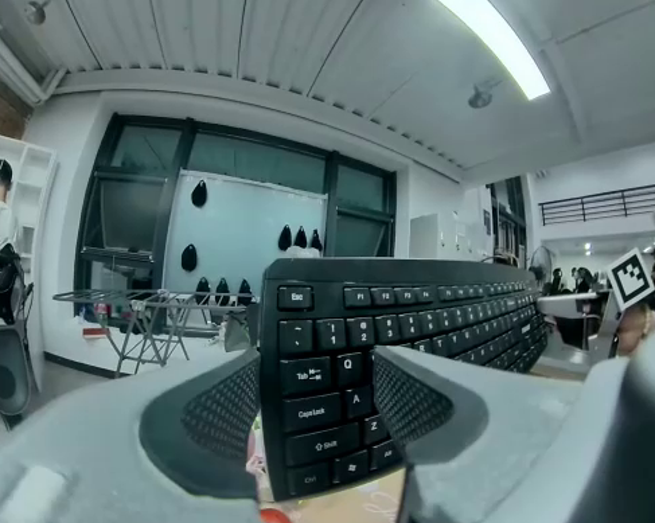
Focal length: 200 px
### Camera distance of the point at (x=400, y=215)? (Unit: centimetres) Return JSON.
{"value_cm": 254.9}

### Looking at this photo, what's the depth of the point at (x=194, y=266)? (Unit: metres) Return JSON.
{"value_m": 1.755}

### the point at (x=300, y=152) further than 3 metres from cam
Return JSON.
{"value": false}

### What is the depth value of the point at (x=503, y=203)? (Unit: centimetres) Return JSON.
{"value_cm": 446.0}

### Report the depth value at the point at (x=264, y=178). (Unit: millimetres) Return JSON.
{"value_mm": 2092}

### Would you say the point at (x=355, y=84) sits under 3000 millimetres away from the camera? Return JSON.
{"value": true}

